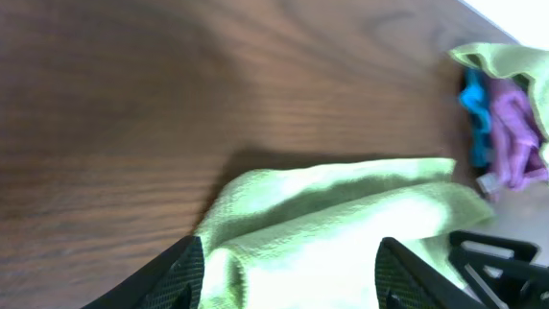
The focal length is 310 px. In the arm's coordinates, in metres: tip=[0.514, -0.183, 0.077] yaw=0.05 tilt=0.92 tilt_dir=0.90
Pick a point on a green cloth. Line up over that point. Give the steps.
Green cloth: at (296, 225)
Going straight down, the gripper lands at: (175, 230)
Offset right in the image ≈ 0.059 m
Offset up in the image ≈ 0.002 m
Image right, in the arm's axes = (cos(yaw), sin(yaw)) = (cos(0.05), sin(0.05)) = (0.999, 0.050)
Image up, in the arm's axes = (-sin(yaw), cos(yaw)) = (-0.050, 0.999)
Move = offset right · image right + offset up · image up = 0.059 · (0.999, 0.050) + 0.002 · (-0.050, 0.999) = (0.059, 0.005) m
New position = tip + move = (0.514, -0.183) + (0.059, 0.005) = (0.573, -0.178) m
Length of the move = √(0.059² + 0.005²) = 0.059 m
Already lined up (within 0.02 m)? 0.059 ≥ 0.02, so no
